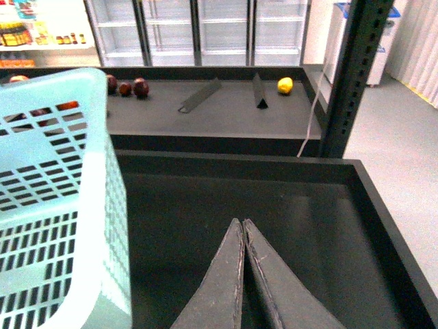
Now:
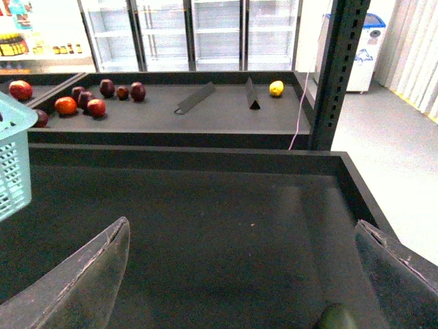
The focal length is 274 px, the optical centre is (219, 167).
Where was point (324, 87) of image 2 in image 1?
[339, 92]
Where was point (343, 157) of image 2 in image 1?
[356, 166]
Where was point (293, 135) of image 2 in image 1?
[303, 140]
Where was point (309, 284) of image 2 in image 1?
hidden
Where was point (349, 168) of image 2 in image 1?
[363, 179]
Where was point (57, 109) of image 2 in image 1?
hidden
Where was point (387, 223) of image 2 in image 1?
[403, 243]
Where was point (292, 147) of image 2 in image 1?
[302, 153]
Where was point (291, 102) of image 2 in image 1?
[300, 101]
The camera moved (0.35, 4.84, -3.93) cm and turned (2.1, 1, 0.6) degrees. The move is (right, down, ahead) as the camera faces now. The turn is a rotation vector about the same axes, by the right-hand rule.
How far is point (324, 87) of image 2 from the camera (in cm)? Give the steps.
In image 1: (339, 92)
Lens distortion: small
With the camera's turn undone = (339, 92) rotated by (-2.1, -1, -0.6) degrees = (332, 102)
Disparity in y = 102 − 87 = 15 px
Pixels from centre = 102 − 167 = -65 px
Depth = (focal length × move down − pixels from centre × move ahead) ÷ disparity = (274 × 4.84 − (-65) × (-3.93)) ÷ 15 = (1326.16 − 255.45) ÷ 15 = 1070.71 ÷ 15 = 71.4 cm
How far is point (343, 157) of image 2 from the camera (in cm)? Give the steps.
In image 1: (356, 166)
Lens distortion: small
With the camera's turn undone = (356, 166) rotated by (-2.1, -1, -0.6) degrees = (350, 175)
Disparity in y = 175 − 157 = 18 px
Pixels from centre = 175 − 167 = 8 px
Depth = (focal length × move down − pixels from centre × move ahead) ÷ disparity = (274 × 4.84 − 8 × (-3.93)) ÷ 18 = (1326.16 − (-31.44)) ÷ 18 = 1357.6 ÷ 18 = 75.4 cm
